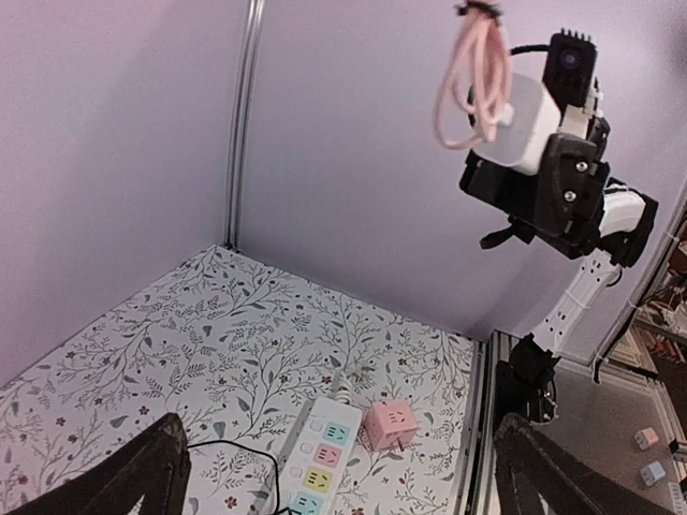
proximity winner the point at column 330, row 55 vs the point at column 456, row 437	the point at column 456, row 437
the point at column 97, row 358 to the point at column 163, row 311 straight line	179 mm
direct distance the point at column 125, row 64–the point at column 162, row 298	473 mm
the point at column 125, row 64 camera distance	486 mm
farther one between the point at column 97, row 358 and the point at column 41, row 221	the point at column 97, row 358
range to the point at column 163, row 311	681 mm
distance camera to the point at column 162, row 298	714 mm
